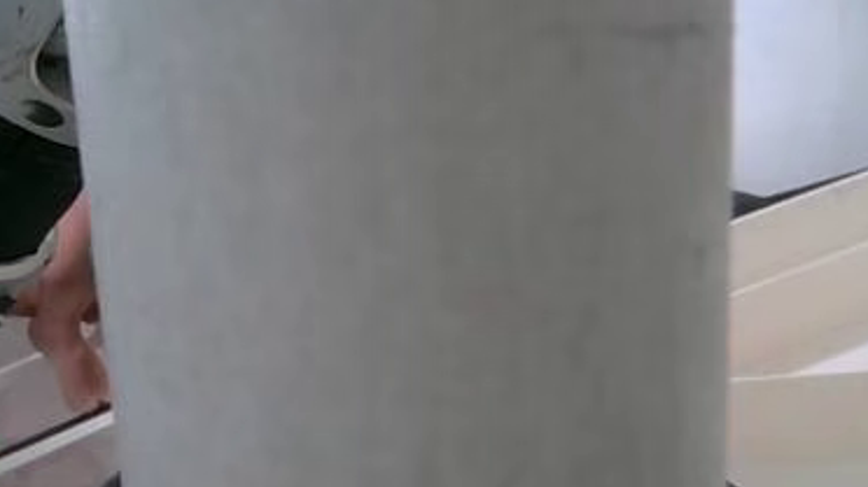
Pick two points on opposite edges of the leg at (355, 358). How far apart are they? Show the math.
Physical size ≈ 4.0 cm
Edge pixels: (110, 358), (724, 358)
Size in pixels = 724 − 110 = 614 px
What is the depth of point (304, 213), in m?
0.055
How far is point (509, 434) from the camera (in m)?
0.056
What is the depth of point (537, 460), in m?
0.057
